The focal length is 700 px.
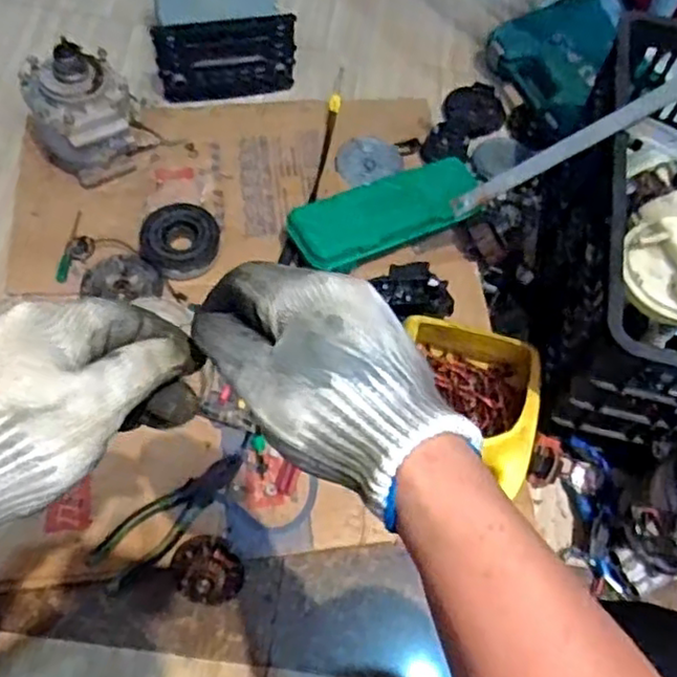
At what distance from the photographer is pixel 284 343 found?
29.5cm

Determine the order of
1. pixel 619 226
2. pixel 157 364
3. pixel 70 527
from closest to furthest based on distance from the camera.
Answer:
pixel 157 364 → pixel 619 226 → pixel 70 527

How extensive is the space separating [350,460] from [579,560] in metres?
0.645

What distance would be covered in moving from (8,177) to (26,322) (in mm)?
845

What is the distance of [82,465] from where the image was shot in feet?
0.954

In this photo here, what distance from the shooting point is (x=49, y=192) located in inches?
40.01

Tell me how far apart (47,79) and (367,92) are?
50.2 cm

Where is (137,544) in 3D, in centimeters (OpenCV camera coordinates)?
(-22.2, 22.7, 77.4)

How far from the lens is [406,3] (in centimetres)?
129.0

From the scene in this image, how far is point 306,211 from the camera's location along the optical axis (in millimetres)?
940

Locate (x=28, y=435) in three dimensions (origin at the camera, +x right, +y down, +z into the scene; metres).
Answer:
(-0.122, 0.038, 0.275)

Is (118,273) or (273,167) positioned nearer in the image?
(118,273)

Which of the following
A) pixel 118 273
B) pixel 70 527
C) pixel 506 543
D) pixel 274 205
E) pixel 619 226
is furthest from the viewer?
pixel 274 205

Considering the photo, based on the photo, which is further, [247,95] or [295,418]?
[247,95]

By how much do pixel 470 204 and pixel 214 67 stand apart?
1.641 ft

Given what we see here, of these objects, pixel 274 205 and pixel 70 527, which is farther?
pixel 274 205

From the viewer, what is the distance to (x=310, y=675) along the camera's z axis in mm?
750

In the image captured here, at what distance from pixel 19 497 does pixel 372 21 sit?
1.191 meters

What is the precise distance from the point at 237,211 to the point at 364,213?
0.196m

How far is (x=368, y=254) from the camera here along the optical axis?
93.2 cm

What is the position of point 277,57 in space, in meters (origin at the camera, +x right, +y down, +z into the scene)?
(-0.097, -0.444, 1.107)

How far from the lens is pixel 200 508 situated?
802 millimetres

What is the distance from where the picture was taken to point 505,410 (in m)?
0.858
